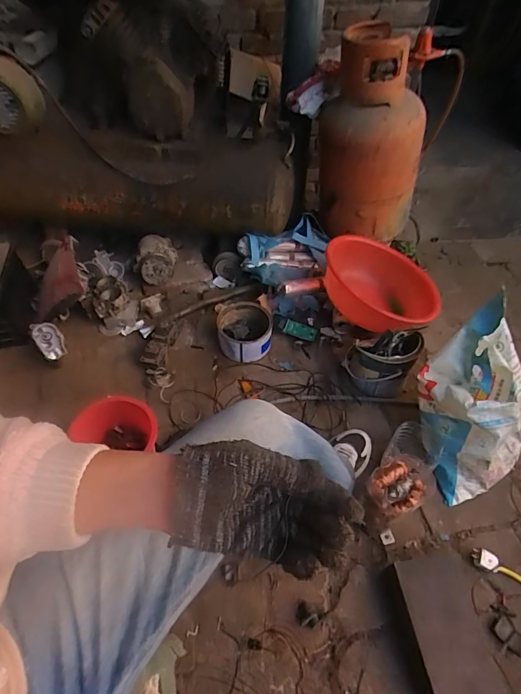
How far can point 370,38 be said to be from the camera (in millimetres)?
1144

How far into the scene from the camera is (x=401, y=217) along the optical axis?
4.388 ft

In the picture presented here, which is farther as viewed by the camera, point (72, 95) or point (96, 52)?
point (72, 95)

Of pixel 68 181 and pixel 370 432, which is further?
pixel 68 181

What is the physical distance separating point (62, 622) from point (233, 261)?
1068mm

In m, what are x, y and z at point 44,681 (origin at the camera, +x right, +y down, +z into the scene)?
(-0.183, 0.283, 0.338)

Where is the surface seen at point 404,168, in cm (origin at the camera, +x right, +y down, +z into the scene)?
(43.4, -53.7, 120.2)

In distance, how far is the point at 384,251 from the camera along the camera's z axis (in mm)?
1245

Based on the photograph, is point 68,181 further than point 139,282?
No

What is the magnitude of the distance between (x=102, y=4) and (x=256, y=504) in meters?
1.01

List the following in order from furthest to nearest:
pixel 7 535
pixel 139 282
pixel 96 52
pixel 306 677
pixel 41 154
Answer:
pixel 139 282 → pixel 41 154 → pixel 96 52 → pixel 306 677 → pixel 7 535

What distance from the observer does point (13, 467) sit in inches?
11.91

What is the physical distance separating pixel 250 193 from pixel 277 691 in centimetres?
113.6

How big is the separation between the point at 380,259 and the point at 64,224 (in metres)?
0.96

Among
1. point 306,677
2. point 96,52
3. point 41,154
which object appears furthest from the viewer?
point 41,154

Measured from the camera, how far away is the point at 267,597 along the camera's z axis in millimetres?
753

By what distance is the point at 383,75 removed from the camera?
46.70 inches

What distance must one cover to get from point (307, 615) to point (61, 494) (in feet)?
2.03

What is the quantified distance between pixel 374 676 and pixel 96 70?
1358 mm

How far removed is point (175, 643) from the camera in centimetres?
68.6

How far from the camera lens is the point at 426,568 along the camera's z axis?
74.1 cm

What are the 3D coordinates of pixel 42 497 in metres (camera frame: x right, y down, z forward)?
(-0.164, 0.113, 0.301)

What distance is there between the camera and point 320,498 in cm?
30.0
